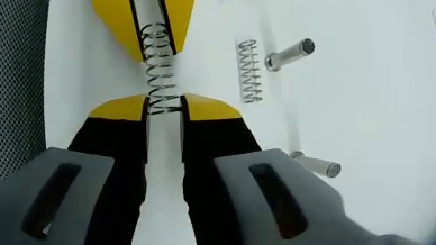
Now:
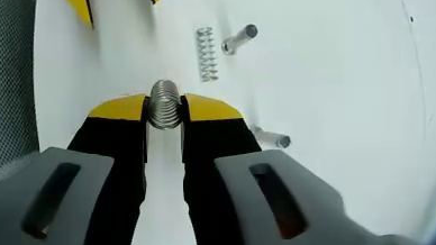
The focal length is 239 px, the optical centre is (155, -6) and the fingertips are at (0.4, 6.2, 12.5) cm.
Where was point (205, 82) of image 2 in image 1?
[247, 103]
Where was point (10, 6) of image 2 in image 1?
[21, 5]
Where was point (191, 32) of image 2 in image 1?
[232, 45]
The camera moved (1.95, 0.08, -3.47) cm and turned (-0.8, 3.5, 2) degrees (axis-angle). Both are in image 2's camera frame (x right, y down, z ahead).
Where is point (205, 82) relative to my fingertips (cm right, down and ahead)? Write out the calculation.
In image 1: (247, 103)
Lens distortion: too large to triangulate
Depth ≈ 21.0 cm
Right of the camera ≈ 4.7 cm
Down from the camera ≈ 8.2 cm
From the fingertips = (right, down, depth) − fingertips = (4.7, 8.2, 21.0) − (0.4, 6.2, 12.5) = (4.3, 2.0, 8.5) cm
Between the fingers? no
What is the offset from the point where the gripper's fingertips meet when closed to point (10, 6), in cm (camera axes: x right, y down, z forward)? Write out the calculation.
In image 1: (21, 5)
Lens distortion: too large to triangulate
Depth ≈ 23.8 cm
Right of the camera ≈ -16.6 cm
Down from the camera ≈ 1.3 cm
From the fingertips = (right, down, depth) − fingertips = (-16.6, 1.3, 23.8) − (0.4, 6.2, 12.5) = (-17.0, -4.9, 11.3) cm
Between the fingers? no
